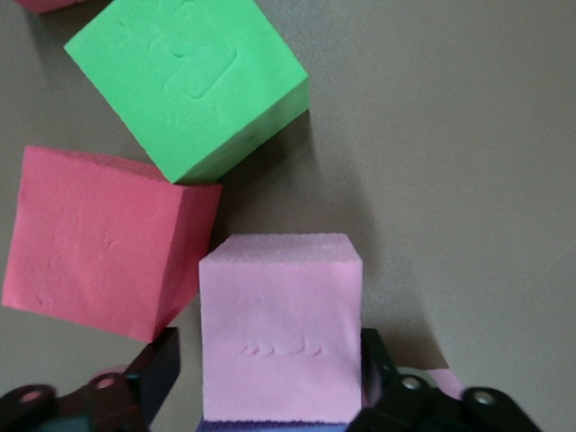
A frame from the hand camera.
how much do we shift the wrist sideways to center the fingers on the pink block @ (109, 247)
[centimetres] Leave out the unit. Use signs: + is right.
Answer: -5.5
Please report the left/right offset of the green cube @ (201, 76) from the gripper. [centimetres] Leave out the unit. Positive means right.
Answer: -2.0
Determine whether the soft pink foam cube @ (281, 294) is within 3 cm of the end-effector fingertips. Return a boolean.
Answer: false
